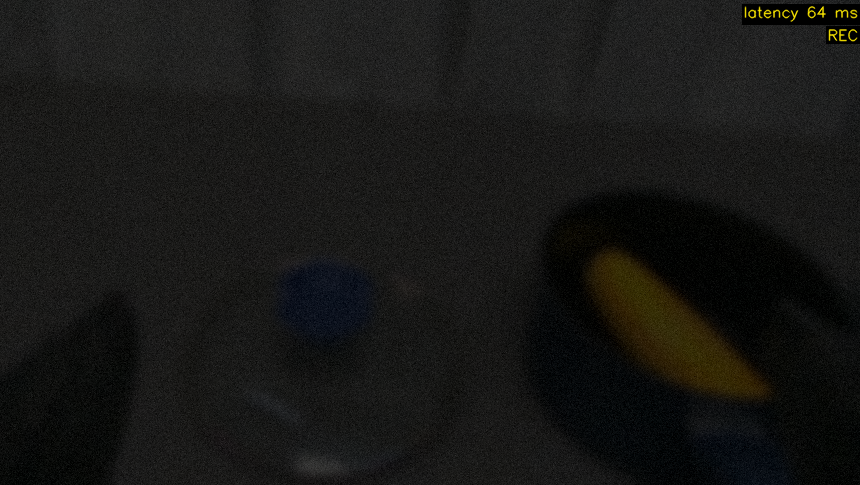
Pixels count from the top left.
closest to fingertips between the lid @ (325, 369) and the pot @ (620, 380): the pot
